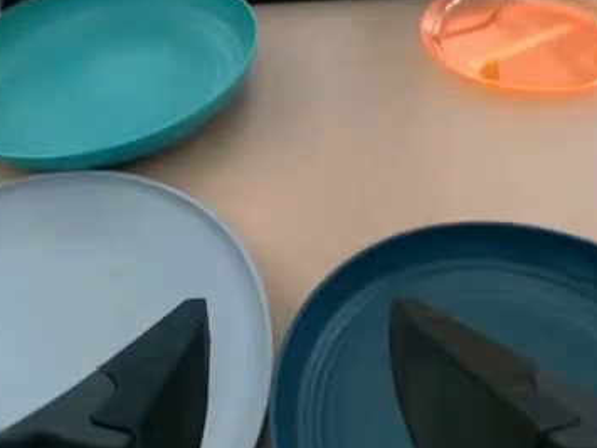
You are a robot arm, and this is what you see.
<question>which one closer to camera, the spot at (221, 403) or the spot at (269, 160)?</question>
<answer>the spot at (221, 403)</answer>
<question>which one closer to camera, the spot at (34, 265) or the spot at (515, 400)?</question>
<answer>the spot at (515, 400)</answer>
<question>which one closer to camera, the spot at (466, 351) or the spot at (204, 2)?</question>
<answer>the spot at (466, 351)</answer>
